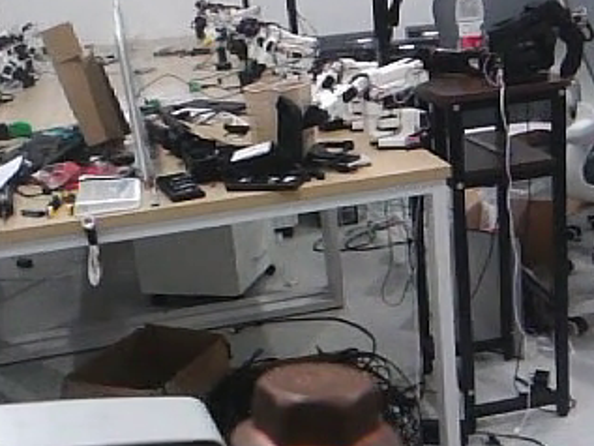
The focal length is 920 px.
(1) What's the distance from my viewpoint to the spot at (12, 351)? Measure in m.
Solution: About 3.014 m.
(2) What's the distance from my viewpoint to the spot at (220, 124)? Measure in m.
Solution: About 2.284 m.
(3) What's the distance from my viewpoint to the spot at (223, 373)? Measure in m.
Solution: About 2.264 m.
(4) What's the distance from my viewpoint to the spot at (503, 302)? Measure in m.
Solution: About 2.541 m.
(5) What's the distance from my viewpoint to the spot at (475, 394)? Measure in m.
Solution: About 2.239 m.
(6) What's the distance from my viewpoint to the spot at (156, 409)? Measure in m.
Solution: About 0.237 m.
